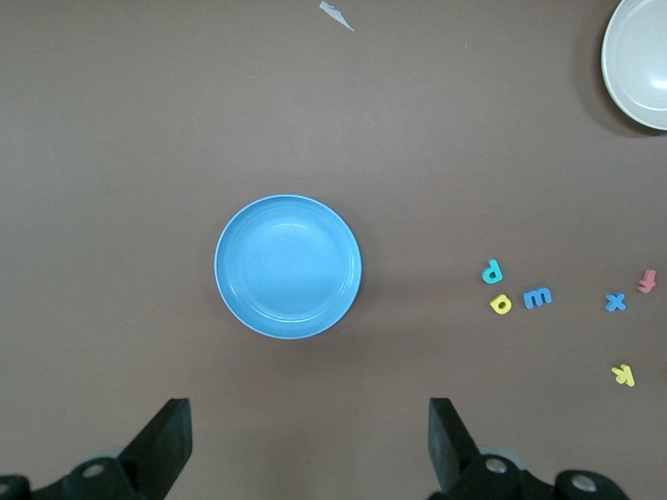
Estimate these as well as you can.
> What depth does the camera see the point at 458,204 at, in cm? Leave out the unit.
55.2
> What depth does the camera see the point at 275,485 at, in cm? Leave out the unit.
61.6
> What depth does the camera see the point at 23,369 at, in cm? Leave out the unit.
59.4
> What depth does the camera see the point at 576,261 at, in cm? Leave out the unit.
56.1
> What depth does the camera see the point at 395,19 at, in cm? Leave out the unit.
51.9
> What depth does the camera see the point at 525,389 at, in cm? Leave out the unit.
58.8
